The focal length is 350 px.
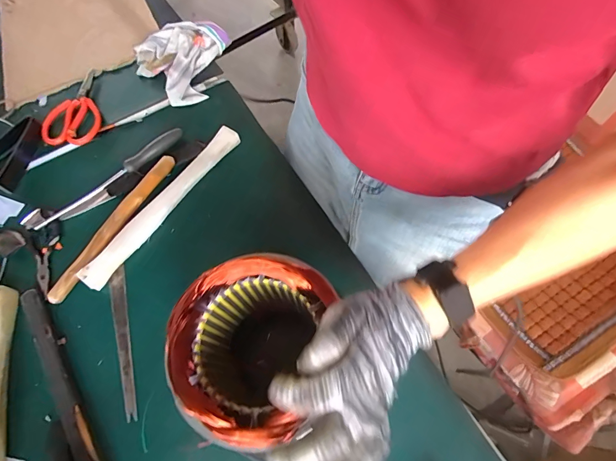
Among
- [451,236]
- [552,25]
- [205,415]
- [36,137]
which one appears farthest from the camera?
[36,137]

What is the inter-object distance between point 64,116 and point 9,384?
413mm

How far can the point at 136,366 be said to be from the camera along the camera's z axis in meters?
0.42

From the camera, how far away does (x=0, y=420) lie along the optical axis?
39.1 centimetres

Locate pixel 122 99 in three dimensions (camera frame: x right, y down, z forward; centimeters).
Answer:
(-32.1, -22.9, 60.7)

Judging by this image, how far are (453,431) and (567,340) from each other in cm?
35.9

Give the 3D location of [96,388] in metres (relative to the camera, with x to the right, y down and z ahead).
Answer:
(-0.251, 0.189, 0.414)

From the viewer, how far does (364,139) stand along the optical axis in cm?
34.8

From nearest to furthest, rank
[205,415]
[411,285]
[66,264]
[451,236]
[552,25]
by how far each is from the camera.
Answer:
[552,25]
[205,415]
[411,285]
[451,236]
[66,264]

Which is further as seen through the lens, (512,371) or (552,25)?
(512,371)

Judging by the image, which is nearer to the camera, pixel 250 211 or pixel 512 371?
pixel 250 211

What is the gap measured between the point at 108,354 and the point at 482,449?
445mm

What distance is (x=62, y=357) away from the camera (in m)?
0.42

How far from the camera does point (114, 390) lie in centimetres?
41.4

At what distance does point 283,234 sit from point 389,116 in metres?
0.22

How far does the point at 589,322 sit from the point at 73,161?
90.1 centimetres

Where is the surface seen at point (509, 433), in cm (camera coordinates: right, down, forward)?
(56.5, 57.1, 98.6)

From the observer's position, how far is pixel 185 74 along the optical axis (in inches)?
23.96

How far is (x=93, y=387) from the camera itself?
41.4 cm

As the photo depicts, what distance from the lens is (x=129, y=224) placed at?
0.49 metres

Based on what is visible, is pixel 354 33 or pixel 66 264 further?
pixel 66 264

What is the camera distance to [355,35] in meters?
0.26

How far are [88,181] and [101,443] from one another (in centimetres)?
37.2
